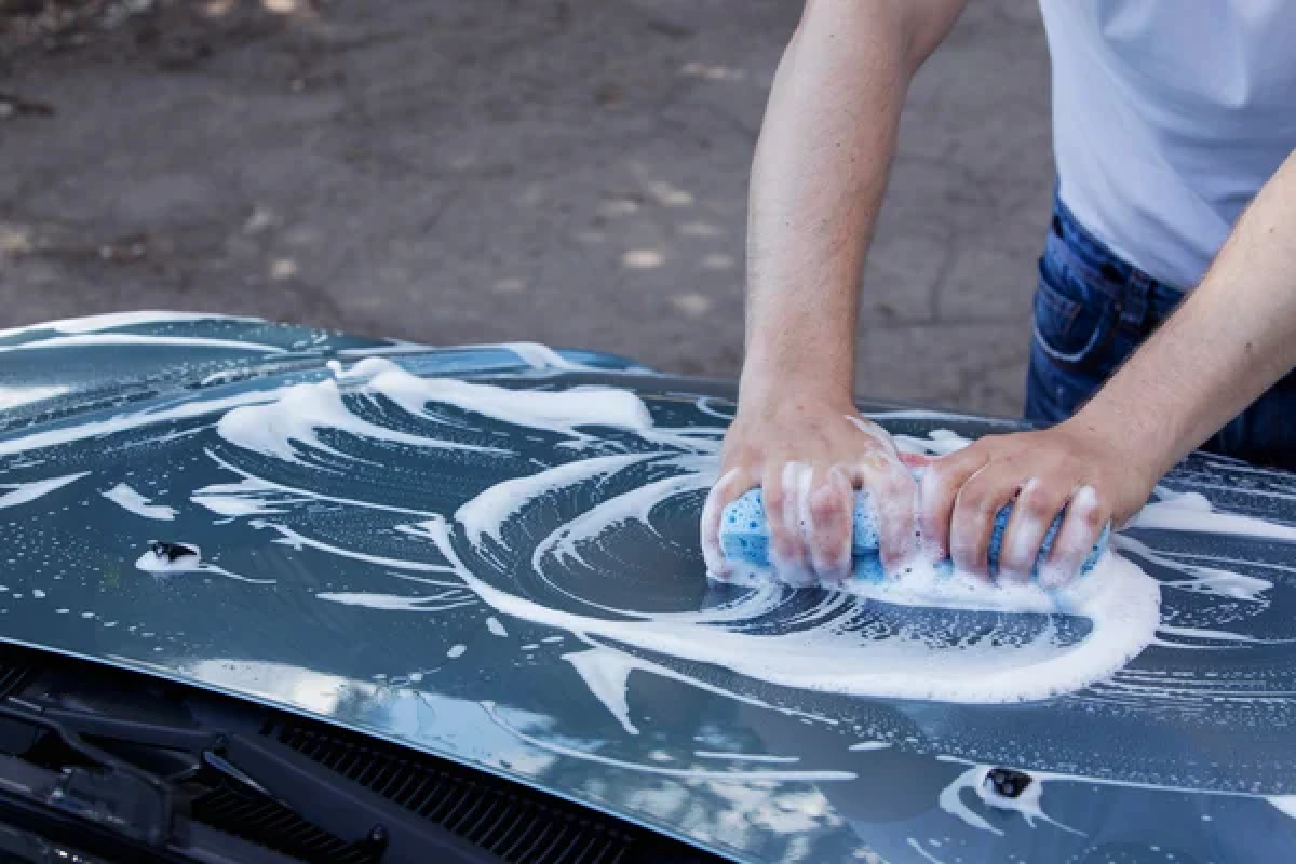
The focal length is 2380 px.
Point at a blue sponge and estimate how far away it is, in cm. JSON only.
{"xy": [862, 536], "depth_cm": 129.1}
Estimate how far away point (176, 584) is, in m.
1.272
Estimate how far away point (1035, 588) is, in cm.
128.2
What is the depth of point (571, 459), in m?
1.452
